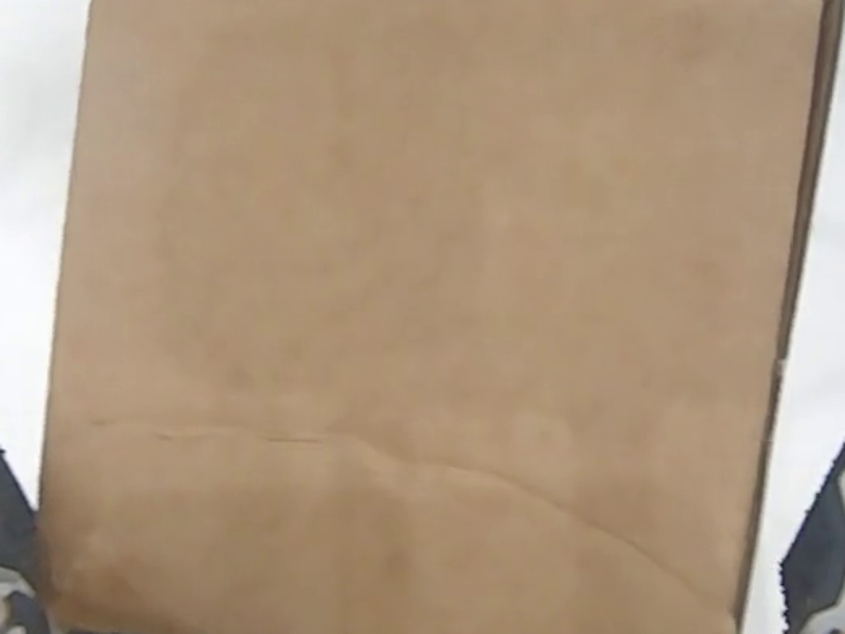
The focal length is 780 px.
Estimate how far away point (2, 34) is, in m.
0.227
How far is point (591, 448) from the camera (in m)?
0.092
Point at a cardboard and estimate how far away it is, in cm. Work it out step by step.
Pixel: (431, 267)
Edges: (61, 279), (781, 362)
Size in pixels = sqrt((781 - 61)**2 + (362 - 279)**2) = 725 px
Physical size ~ 8.9 cm
Depth = focal length * physical size / size in pixels = 780 * 8.9 / 725 = 9.6 cm
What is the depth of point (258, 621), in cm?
9.6
